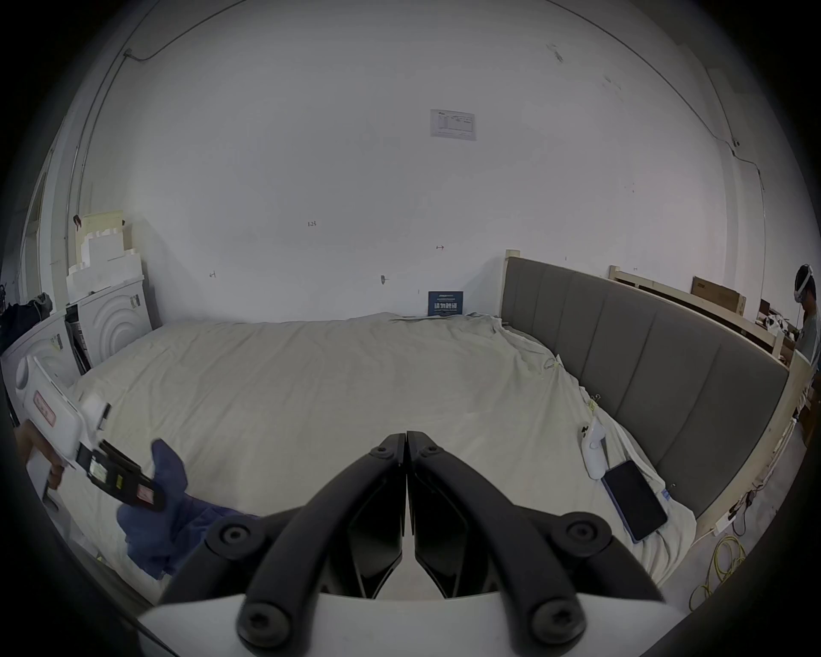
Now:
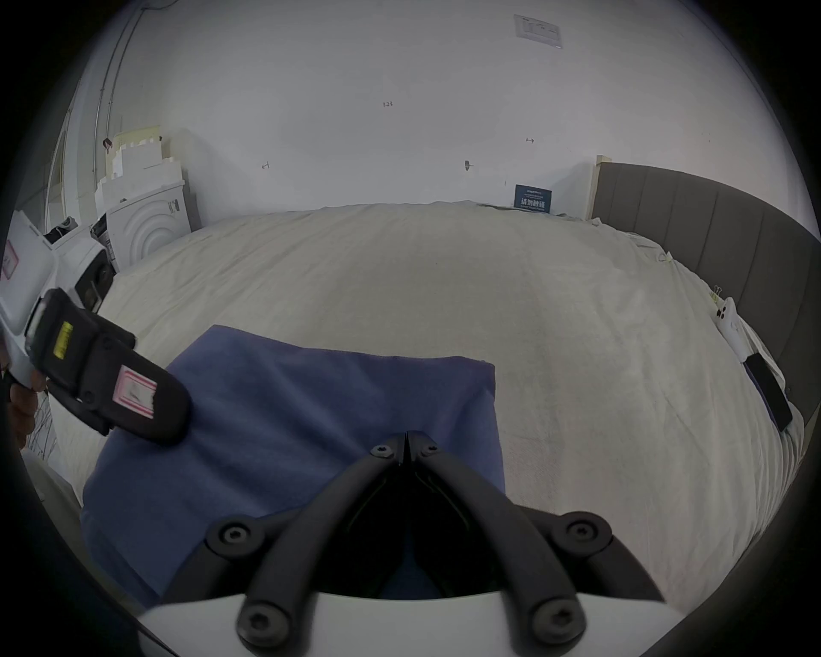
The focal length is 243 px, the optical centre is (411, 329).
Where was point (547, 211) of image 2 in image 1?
[459, 312]
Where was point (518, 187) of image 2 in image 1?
[431, 294]
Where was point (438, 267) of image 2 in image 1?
[317, 440]
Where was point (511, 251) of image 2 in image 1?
[377, 413]
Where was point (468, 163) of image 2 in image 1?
[383, 278]
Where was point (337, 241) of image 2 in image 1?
[260, 401]
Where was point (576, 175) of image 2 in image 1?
[487, 270]
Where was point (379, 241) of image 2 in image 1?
[287, 405]
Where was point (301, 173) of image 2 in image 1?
[242, 287]
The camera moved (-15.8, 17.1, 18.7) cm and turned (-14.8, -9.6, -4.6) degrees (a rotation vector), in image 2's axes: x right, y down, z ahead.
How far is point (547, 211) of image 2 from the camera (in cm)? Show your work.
Match in image 1: (459, 312)
Lens distortion: too large to triangulate
Depth by eye ≈ 92.5 cm
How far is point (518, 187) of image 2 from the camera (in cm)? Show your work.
Match in image 1: (431, 294)
Lens distortion: too large to triangulate
Depth by eye ≈ 89.2 cm
